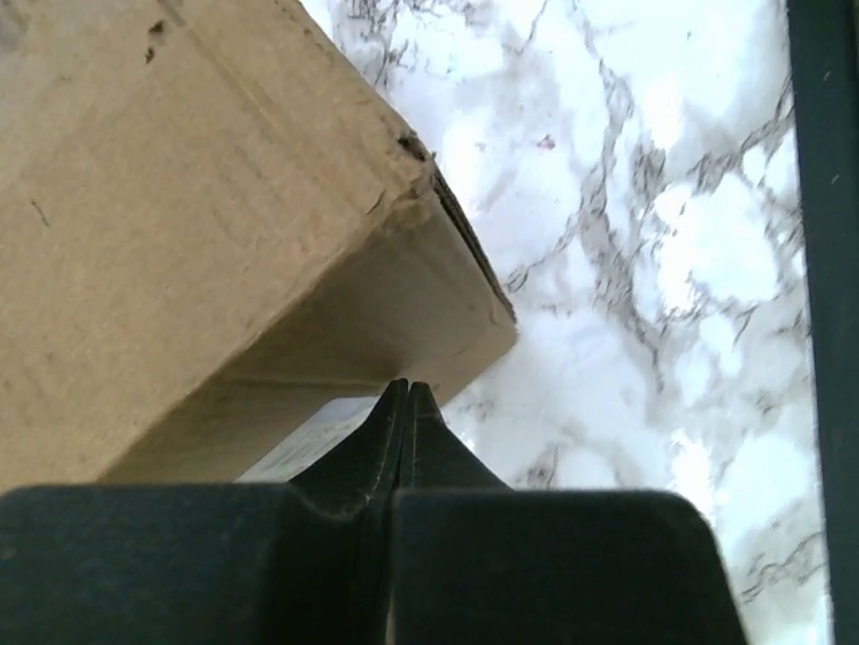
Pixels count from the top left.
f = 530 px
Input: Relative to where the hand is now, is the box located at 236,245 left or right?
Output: Left.
